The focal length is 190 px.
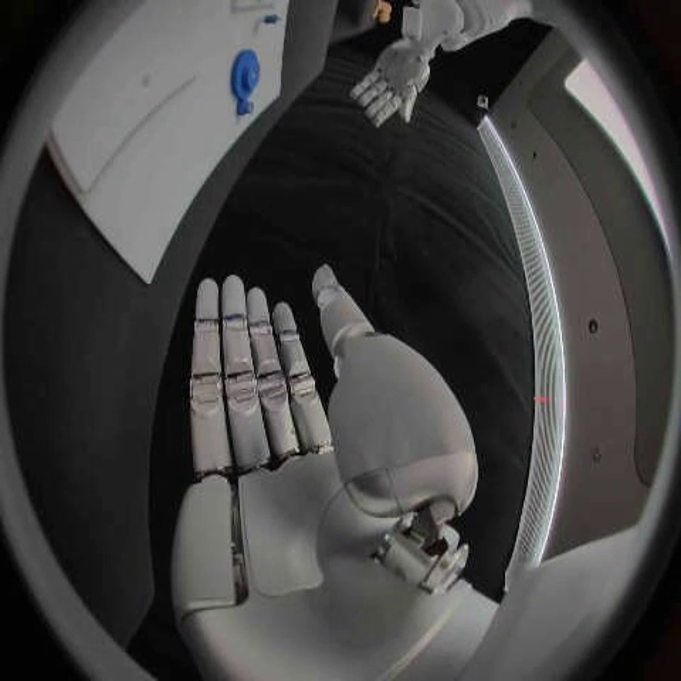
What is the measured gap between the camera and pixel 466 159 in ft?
4.231

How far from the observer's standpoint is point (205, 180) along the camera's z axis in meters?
0.186

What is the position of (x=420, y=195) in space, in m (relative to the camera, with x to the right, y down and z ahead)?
(0.511, -0.684, 0.937)

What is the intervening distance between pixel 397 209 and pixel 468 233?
1.870 ft

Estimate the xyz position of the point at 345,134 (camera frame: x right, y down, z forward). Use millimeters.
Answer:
(68, -999, 899)

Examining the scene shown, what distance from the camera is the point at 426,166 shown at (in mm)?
1032

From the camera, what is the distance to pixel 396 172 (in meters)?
0.928

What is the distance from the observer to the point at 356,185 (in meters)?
0.826

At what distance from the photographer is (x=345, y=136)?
89.4 centimetres

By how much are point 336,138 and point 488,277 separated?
1.151 m

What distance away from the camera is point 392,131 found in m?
1.037

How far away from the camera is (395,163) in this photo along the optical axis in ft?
3.098

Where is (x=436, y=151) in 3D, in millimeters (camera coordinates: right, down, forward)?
(835, -1237, 1136)

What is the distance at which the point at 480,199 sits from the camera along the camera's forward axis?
116.4 cm
